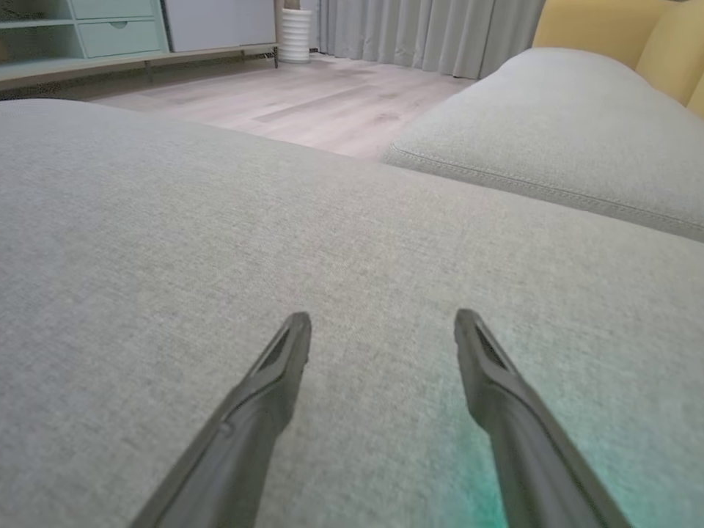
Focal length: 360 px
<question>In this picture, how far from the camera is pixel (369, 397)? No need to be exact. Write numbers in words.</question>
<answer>one hundred three millimetres</answer>
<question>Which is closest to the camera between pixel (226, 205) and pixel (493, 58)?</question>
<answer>pixel (226, 205)</answer>
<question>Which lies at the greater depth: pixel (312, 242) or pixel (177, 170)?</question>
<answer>pixel (177, 170)</answer>
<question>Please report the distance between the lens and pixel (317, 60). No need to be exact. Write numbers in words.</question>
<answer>three thousand three hundred twelve millimetres</answer>
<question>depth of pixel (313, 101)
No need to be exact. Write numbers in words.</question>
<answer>two thousand fifty-four millimetres</answer>
